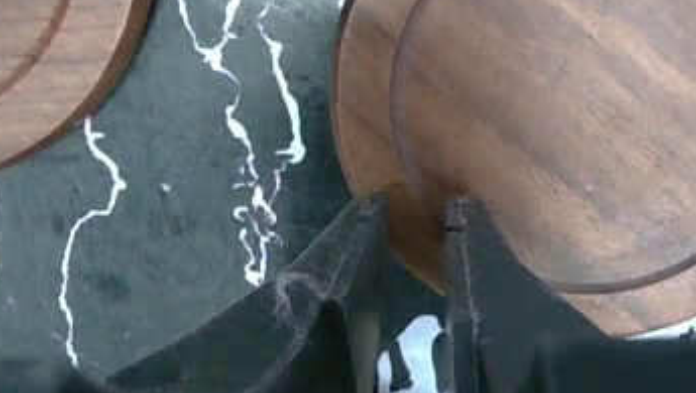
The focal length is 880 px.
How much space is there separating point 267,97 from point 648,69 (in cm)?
6.6

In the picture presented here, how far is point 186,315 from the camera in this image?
0.17m

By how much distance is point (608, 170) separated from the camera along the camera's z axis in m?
0.14

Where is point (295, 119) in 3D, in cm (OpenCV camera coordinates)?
(-0.9, -1.4, 15.7)

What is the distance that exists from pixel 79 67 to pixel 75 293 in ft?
0.15

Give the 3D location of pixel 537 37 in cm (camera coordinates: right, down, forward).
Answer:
(3.1, -2.6, 14.0)

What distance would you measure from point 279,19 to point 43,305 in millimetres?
71

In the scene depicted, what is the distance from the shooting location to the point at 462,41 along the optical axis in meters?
0.14

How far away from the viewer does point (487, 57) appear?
0.14 meters

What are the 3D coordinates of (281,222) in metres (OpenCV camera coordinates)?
(-0.012, 0.004, 0.164)

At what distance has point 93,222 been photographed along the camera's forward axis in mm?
168

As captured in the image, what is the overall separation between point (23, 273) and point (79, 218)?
16mm

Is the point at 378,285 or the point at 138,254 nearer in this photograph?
the point at 378,285

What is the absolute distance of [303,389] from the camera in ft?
0.25

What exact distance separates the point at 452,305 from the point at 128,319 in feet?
0.31

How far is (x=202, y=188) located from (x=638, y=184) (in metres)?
0.08

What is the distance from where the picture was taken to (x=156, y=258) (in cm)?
16.9

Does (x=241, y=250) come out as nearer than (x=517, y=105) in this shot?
No

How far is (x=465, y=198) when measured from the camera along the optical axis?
139 mm

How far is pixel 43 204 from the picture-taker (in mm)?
168
